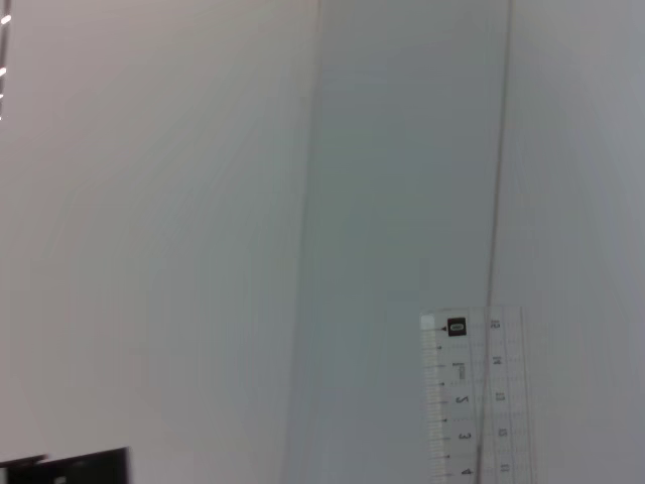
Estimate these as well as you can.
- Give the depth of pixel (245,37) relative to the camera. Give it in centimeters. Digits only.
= 82.4
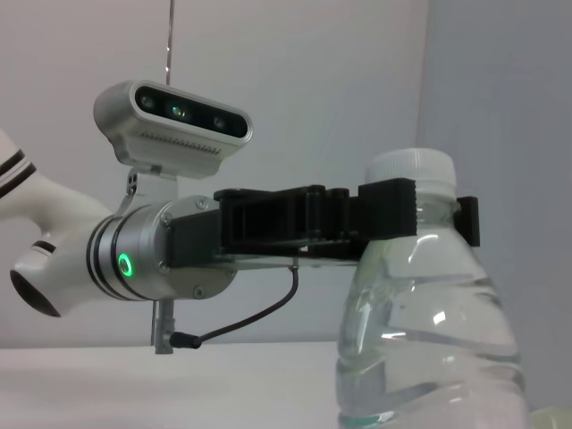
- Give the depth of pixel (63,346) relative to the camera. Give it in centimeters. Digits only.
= 69.7
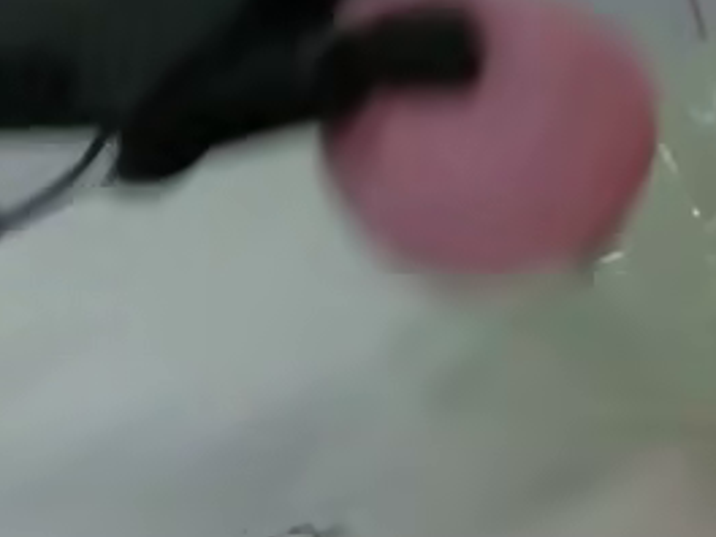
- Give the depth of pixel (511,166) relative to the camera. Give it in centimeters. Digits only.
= 35.1
